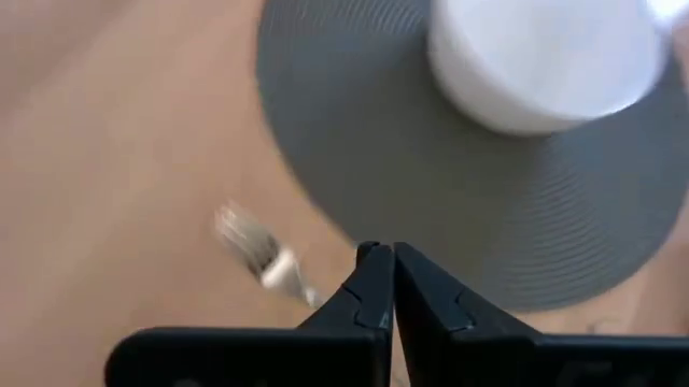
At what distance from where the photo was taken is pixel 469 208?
247 millimetres

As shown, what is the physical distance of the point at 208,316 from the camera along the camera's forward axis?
0.209 m

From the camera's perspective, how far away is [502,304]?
0.765ft

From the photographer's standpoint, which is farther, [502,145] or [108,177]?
[502,145]

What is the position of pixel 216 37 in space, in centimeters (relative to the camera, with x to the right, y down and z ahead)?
(-9.5, -11.6, 25.1)

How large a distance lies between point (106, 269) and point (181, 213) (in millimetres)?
54

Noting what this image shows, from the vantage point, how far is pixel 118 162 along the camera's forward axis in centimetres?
22.1

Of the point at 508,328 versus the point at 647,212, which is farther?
the point at 647,212

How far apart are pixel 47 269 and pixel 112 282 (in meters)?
0.037

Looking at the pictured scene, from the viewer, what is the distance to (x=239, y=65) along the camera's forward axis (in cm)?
24.8

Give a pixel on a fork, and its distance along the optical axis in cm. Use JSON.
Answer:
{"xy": [258, 256], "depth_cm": 21.9}

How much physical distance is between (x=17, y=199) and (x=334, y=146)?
0.196 m

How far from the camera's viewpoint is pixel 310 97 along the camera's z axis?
0.251 m

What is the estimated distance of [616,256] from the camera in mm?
255

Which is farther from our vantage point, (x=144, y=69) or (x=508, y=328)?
(x=144, y=69)

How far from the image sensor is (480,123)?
0.260 metres

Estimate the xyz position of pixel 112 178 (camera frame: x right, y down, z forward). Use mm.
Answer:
(-149, -12, 218)

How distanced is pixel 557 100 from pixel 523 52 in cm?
3.8
